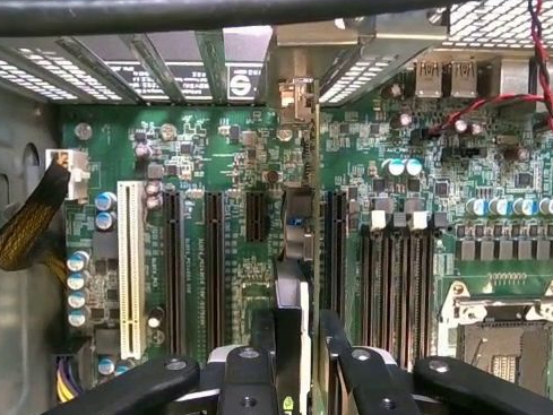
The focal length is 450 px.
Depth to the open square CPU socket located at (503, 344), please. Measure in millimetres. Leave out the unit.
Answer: 243
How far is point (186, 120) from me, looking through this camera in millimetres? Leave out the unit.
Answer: 224
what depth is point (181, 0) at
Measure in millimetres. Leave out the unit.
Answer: 80
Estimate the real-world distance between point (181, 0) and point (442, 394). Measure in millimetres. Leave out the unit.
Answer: 98
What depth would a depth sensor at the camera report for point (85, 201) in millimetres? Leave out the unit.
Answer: 218
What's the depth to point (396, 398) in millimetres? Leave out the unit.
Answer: 89
